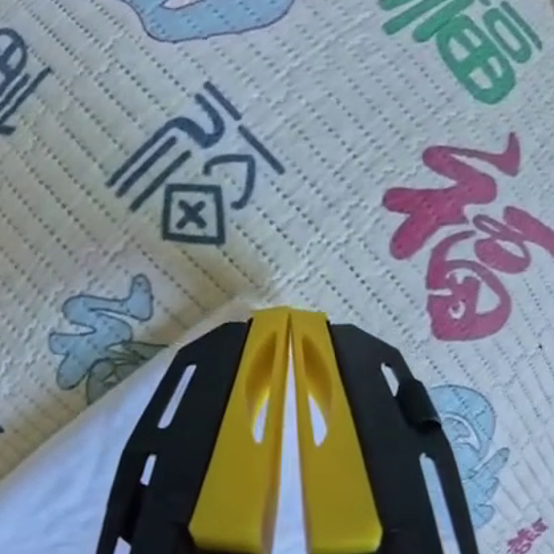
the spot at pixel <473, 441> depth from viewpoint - 7.7 inches
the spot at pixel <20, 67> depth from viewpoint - 5.7 inches
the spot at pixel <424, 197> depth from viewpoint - 6.9 inches
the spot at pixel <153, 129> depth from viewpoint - 6.2 inches
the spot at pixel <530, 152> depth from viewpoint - 7.1 inches
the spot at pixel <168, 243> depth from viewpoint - 6.4 inches
